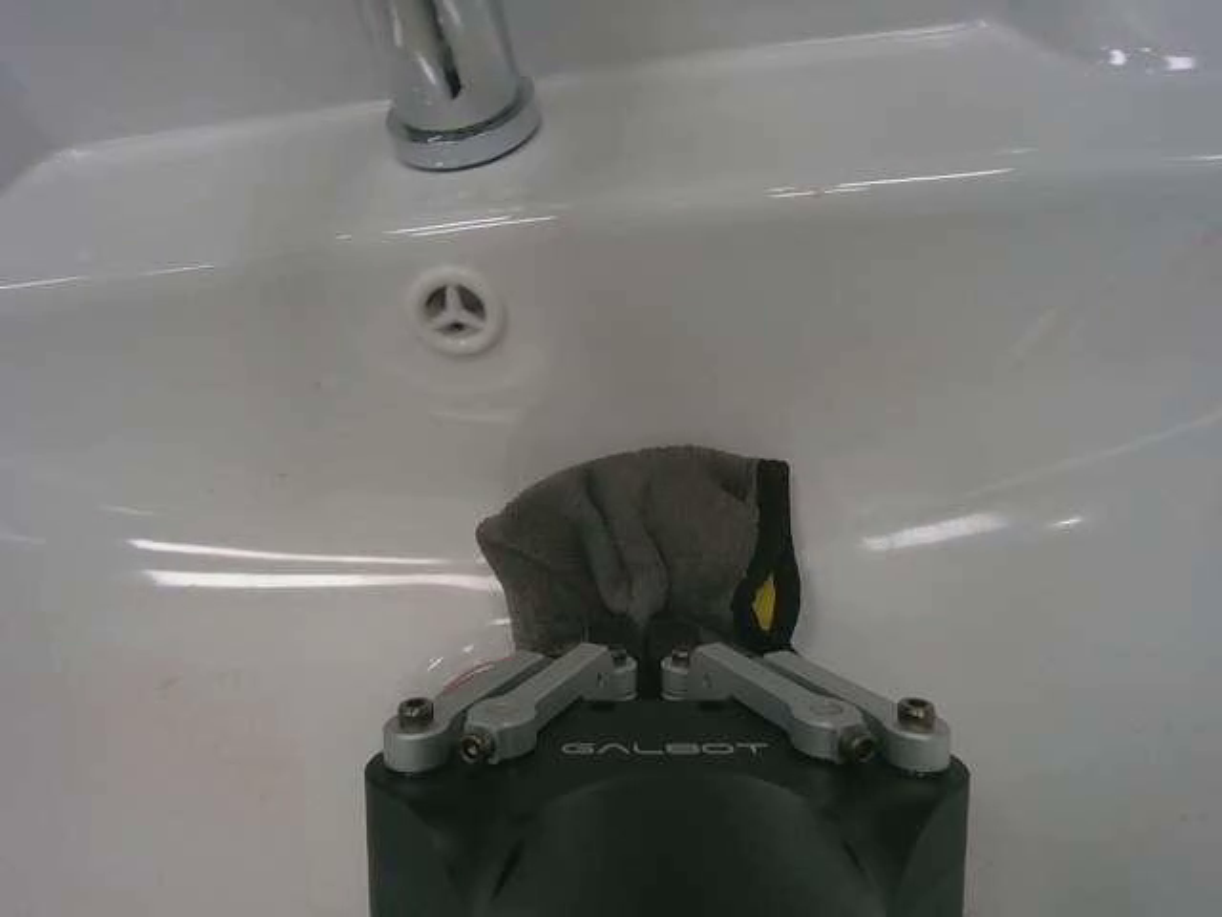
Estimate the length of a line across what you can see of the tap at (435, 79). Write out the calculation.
Physical size ≈ 3.8 cm
Opposite edges: (391, 89), (514, 62)
Size in the image = √((514 − 391)² + (89 − 62)²) = 126 px
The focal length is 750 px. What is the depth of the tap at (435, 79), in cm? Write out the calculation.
Depth = focal length × physical size / size in the image = 750 × 3.8 / 126 = 22.6 cm
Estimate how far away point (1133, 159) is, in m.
0.19
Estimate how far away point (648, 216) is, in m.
0.21
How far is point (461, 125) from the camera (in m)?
0.23
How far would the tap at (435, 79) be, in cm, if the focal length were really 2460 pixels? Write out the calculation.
Depth = focal length × physical size / size in the image = 2460 × 3.8 / 126 = 74.2 cm
